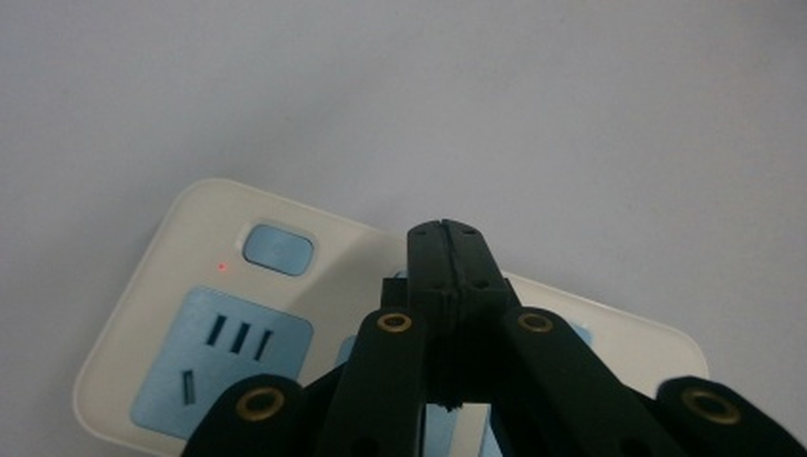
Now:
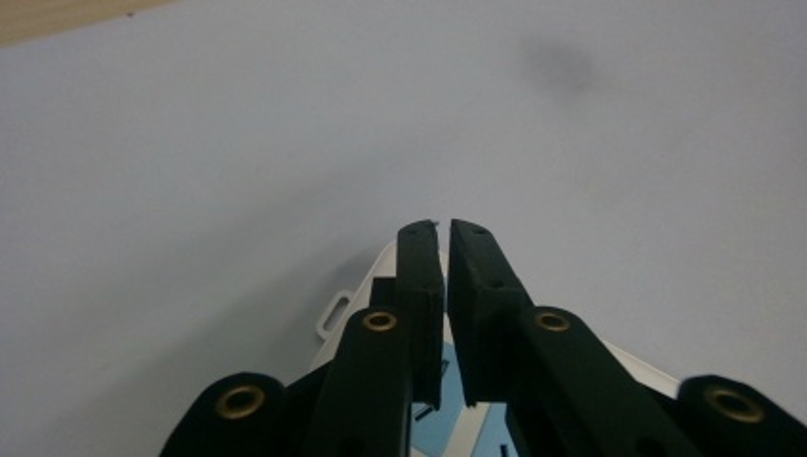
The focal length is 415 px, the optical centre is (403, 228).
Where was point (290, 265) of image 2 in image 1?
[86, 238]
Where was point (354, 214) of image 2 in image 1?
[169, 156]
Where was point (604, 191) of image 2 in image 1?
[492, 73]
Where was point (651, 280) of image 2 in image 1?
[552, 172]
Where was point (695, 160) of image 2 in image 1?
[600, 19]
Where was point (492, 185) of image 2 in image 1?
[350, 88]
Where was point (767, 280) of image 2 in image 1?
[682, 148]
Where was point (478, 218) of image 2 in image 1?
[335, 132]
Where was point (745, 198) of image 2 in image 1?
[657, 56]
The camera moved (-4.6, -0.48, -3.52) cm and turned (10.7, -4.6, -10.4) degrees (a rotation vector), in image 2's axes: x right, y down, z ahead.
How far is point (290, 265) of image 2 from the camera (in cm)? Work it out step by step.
Match in image 1: (86, 238)
Lens distortion: small
Without the rotation = (86, 238) rotated by (-10.7, 4.6, 10.4) degrees = (130, 261)
Parallax in x = 130 - 290 = -160 px
Pixels from centre = 130 - 403 = -273 px
Depth = (focal length * move right - pixels from centre * move ahead) / parallax = (415 * (-4.6) - (-273) * (-3.52)) / (-160) = (-1909 - 960.96) / (-160) = -2869.96 / (-160) = 17.9 cm
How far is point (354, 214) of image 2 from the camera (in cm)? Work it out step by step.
Match in image 1: (169, 156)
Lens distortion: small
Without the rotation = (169, 156) rotated by (-10.7, 4.6, 10.4) degrees = (224, 200)
Parallax in x = 224 - 354 = -130 px
Pixels from centre = 224 - 403 = -179 px
Depth = (focal length * move right - pixels from centre * move ahead) / parallax = (415 * (-4.6) - (-179) * (-3.52)) / (-130) = (-1909 - 630.08) / (-130) = -2539.08 / (-130) = 19.5 cm
